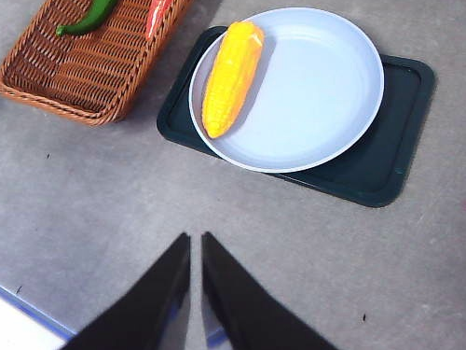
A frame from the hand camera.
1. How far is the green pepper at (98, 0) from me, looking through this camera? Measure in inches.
22.1 inches.
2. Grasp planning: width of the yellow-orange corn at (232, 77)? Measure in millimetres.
44 millimetres.
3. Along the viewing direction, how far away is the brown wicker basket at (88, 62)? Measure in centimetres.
55.6 centimetres.
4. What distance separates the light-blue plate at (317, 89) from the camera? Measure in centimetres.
44.7 centimetres.
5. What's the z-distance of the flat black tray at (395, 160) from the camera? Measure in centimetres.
39.4 centimetres.
